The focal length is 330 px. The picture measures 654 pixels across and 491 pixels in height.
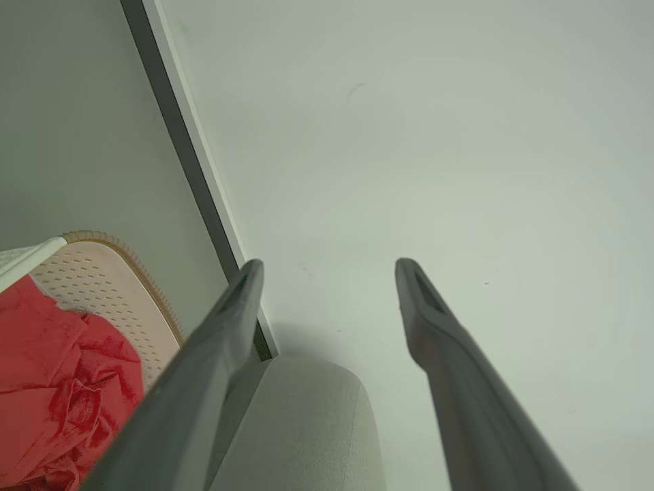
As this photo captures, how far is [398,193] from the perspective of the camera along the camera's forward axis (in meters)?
0.377

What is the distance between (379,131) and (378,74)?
5.4 cm

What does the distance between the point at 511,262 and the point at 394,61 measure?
0.254 metres

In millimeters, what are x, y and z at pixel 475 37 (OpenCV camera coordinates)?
(132, -185, 299)

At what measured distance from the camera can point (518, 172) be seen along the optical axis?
13.56 inches

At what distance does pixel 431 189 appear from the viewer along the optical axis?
0.364 metres

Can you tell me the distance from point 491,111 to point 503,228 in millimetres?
127

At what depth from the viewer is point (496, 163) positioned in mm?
344

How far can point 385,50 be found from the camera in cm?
32.6

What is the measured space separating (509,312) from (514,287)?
0.034m

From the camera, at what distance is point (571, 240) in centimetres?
36.1

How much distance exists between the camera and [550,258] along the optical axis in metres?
0.373

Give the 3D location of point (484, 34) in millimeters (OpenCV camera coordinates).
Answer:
(139, -187, 296)

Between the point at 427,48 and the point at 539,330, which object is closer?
the point at 427,48

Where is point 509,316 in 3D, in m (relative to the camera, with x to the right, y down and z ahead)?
(0.222, 0.086, 0.399)

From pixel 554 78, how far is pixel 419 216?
0.175m

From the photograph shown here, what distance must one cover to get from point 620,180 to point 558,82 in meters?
0.118

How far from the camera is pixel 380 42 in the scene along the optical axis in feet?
1.065

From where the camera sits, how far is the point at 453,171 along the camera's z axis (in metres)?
0.351
